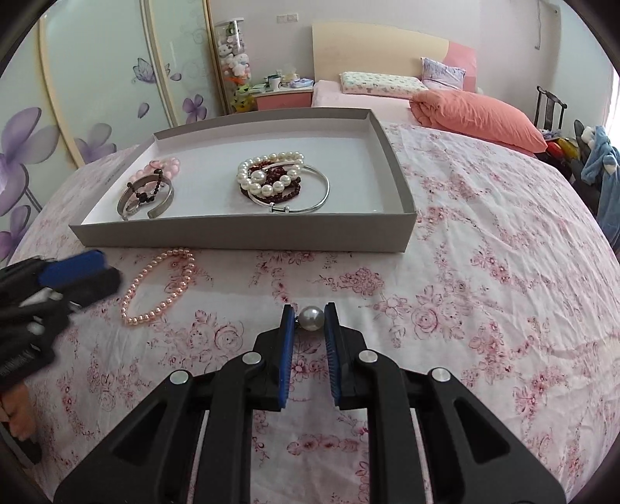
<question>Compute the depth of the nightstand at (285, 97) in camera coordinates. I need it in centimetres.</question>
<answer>approx. 156.3 centimetres</answer>
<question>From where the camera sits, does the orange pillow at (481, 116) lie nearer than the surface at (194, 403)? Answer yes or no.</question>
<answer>no</answer>
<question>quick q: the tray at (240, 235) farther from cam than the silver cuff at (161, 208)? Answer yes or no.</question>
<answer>no</answer>
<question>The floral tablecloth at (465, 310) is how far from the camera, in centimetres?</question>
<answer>approx. 12.1 centimetres</answer>
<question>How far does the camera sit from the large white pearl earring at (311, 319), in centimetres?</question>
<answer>approx. 11.7 centimetres</answer>
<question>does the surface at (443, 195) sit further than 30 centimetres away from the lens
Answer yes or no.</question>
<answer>no</answer>
